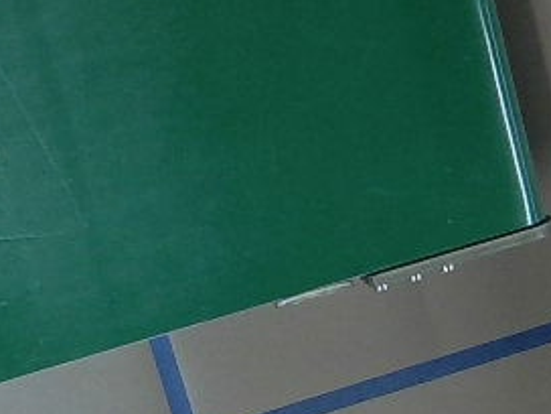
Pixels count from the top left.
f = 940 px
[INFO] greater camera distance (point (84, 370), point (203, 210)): Point (84, 370).
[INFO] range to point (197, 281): 38 centimeters.
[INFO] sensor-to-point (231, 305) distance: 38 centimeters.
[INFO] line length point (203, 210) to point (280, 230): 3 centimeters.
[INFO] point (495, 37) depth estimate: 38 centimeters.
